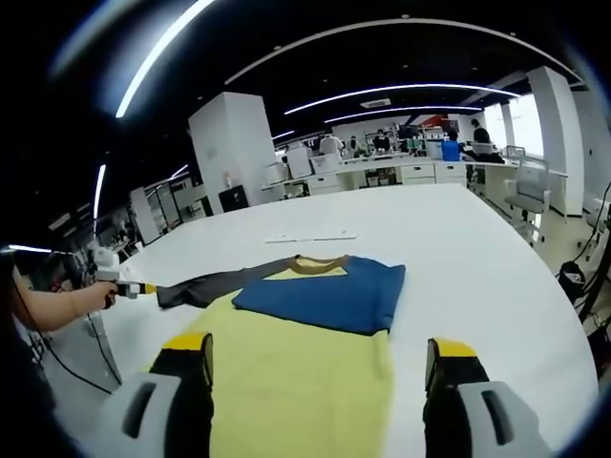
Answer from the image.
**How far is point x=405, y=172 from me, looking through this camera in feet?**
Roughly 7 ft.

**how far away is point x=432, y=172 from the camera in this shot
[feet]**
Roughly 6 ft.

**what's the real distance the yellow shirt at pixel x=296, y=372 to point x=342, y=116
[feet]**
Roughly 20 ft.

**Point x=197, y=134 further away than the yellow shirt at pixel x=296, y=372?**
Yes.

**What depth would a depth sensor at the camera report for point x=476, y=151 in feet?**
Roughly 6 ft.

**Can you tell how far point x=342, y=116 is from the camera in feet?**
Roughly 16 ft.

